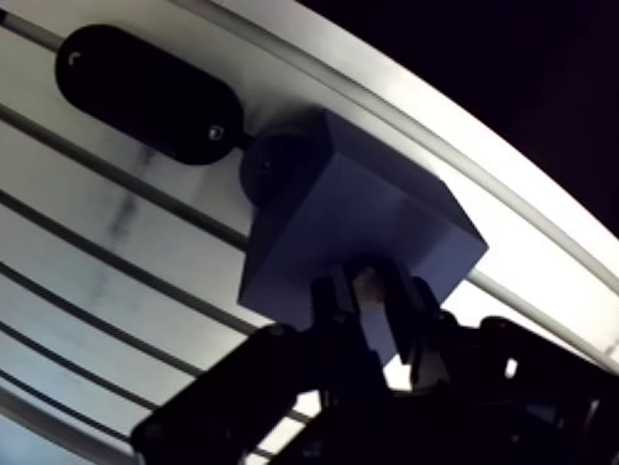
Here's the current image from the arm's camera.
Compute the depth difference, the black oval holder at (152,92) minus the block at (344,217). (in inches)
Answer:
1.4
Is it the case that the surface at (90,174) lies farther from the camera than the surface at (59,59)?
Answer:
Yep
Looking at this photo, what's the depth of the surface at (151,294) (inches)?
Answer:
10.7
Camera-to-surface at (35,268) range (inches)?
Answer:
10.3
Need depth of the surface at (325,188) from the camera. (in inches)
Answer:
6.6
How far does the camera sit from the surface at (547,123) (inches)?
Answer:
9.3
What's the depth to the surface at (35,288) (inches)?
Answer:
10.7
